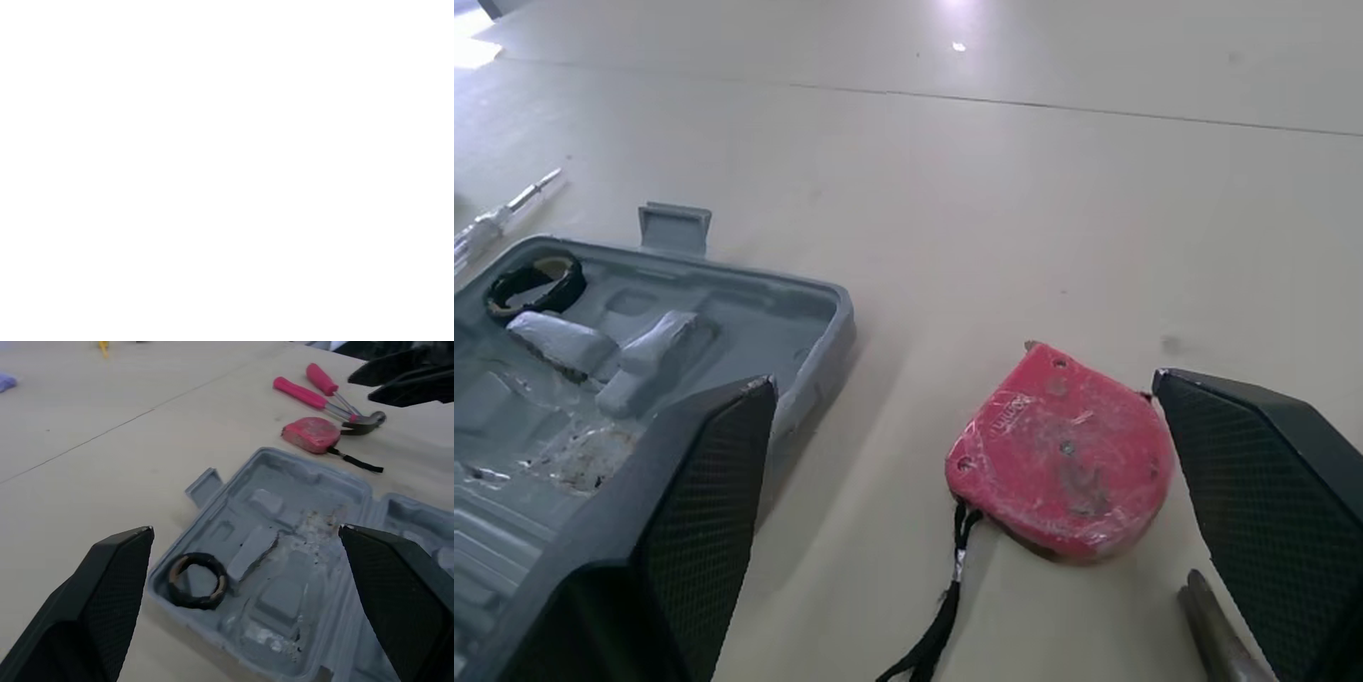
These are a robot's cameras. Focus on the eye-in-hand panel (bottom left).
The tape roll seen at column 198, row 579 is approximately 4.0cm in width.
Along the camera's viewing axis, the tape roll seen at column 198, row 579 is 18.9cm out.
